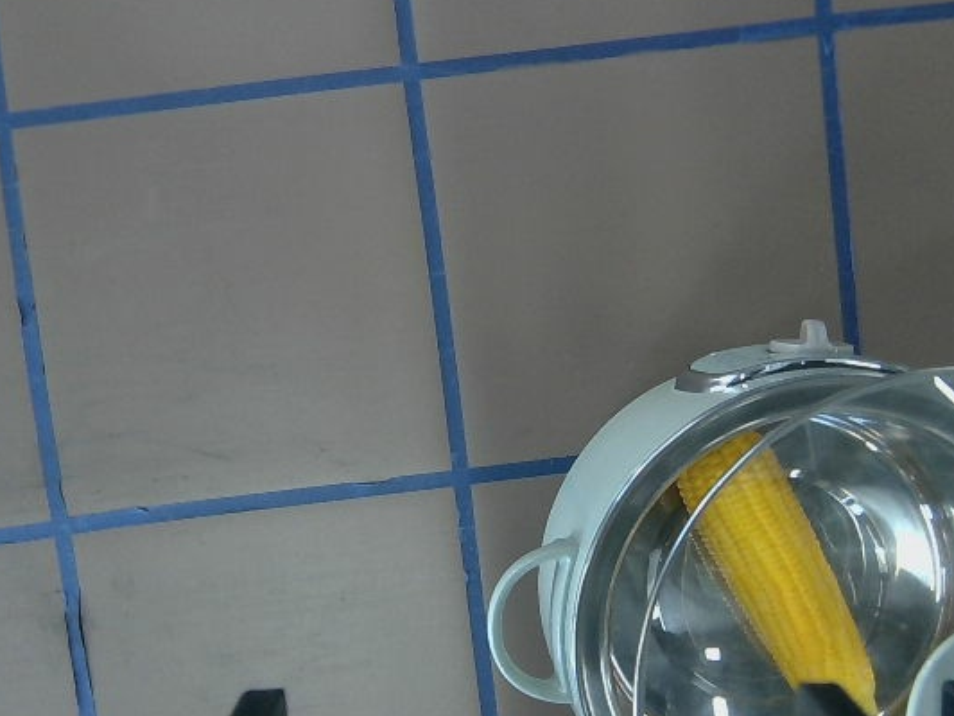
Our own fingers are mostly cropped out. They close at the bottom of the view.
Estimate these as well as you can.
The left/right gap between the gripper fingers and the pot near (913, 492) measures 22.8 centimetres to the right.
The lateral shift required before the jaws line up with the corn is 12.9 centimetres to the right.
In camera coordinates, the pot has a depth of 44.8 centimetres.
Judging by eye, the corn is 40.4 centimetres from the camera.
